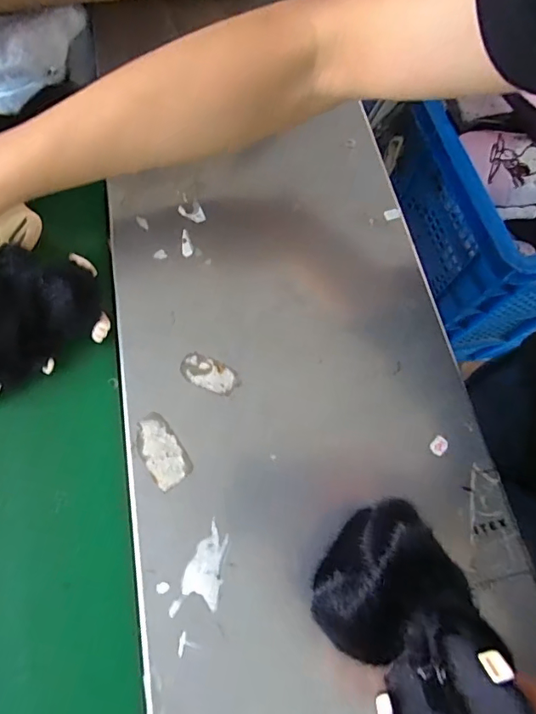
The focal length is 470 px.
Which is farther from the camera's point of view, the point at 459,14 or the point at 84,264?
the point at 84,264

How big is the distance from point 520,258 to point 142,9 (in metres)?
0.517

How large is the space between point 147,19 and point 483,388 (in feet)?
1.646

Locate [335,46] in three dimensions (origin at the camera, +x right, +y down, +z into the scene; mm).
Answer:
(38, -183, 264)

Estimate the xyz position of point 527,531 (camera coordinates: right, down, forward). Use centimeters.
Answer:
(20.2, 13.3, 40.8)

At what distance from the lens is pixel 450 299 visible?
2.480 feet

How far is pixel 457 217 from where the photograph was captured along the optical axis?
71.2 cm

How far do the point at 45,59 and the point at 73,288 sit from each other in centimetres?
24.4

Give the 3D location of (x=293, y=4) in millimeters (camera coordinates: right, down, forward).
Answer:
(15, -215, 269)

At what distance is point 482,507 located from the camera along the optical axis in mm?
330

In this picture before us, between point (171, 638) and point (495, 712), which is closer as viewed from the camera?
point (495, 712)

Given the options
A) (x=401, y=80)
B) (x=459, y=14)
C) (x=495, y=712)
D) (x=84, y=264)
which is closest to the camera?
(x=495, y=712)

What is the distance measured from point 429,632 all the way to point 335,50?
0.296 metres

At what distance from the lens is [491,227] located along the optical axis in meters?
0.631

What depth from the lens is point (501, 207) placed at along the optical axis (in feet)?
2.394

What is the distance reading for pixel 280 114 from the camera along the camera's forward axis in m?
0.302

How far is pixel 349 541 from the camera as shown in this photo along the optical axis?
0.851ft

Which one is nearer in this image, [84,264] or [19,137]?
[19,137]

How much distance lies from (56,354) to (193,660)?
0.718ft

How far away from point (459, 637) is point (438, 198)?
2.168ft

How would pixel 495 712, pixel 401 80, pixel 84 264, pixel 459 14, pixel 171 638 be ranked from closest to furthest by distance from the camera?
pixel 495 712 → pixel 459 14 → pixel 401 80 → pixel 171 638 → pixel 84 264

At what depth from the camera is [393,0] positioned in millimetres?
244

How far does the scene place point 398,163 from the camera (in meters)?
0.732
